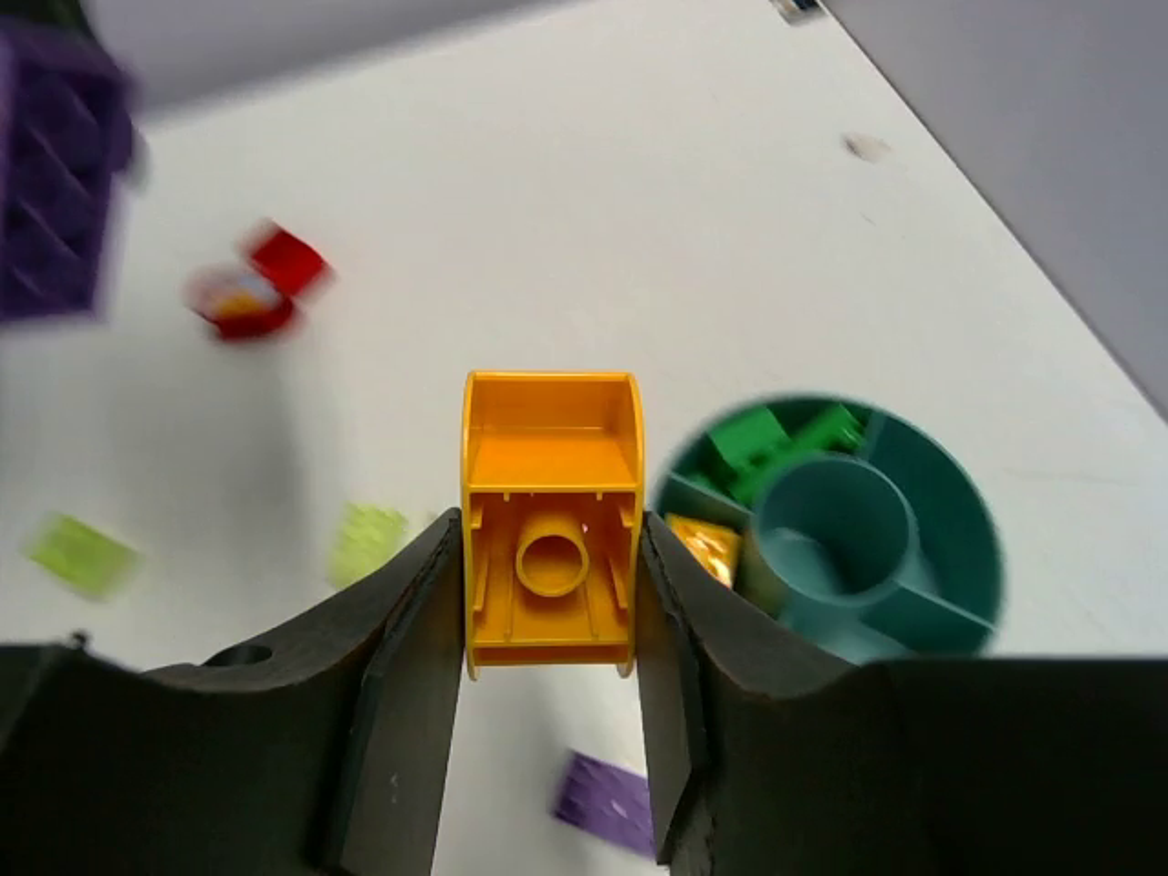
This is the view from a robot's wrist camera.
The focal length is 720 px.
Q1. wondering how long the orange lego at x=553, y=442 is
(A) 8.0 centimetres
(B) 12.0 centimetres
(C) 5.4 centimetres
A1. C

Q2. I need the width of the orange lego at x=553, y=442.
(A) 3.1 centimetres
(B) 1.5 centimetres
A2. A

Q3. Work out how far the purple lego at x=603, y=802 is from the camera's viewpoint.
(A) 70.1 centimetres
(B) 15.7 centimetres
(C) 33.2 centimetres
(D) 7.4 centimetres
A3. C

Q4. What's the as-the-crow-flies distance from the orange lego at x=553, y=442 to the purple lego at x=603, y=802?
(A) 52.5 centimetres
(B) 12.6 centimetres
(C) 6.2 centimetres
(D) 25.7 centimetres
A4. D

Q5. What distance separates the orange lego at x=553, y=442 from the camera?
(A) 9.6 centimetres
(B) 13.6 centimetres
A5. B

